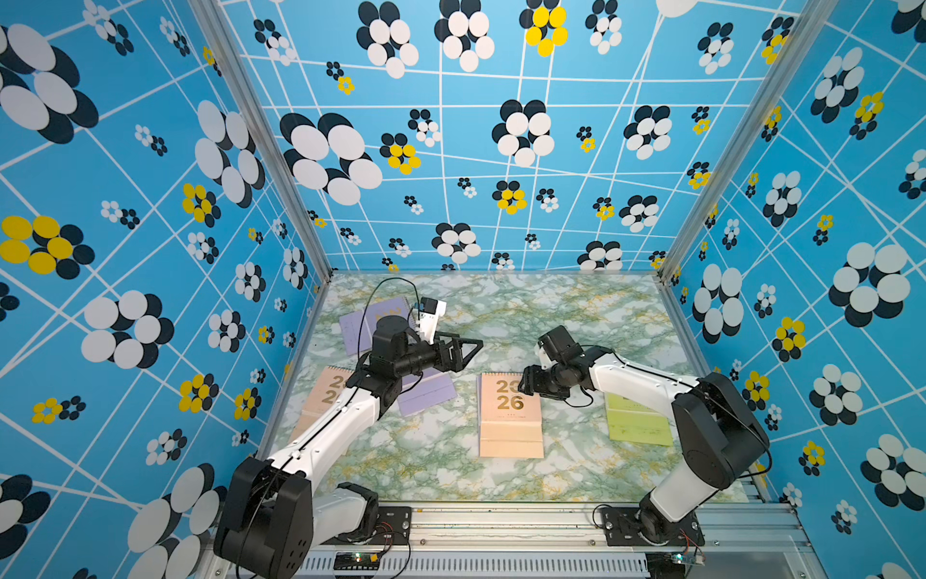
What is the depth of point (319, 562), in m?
0.716
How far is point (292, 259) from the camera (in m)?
1.067
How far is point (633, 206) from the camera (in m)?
1.073
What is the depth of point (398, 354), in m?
0.651
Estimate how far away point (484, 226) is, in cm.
113.5
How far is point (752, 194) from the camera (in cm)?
88.4
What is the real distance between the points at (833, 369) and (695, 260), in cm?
48.6
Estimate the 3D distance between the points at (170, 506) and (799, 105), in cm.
147.6
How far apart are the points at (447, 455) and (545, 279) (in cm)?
65.6
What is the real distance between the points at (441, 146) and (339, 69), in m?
0.281
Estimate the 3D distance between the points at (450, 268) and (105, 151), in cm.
87.4
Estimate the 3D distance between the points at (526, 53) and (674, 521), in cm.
97.2
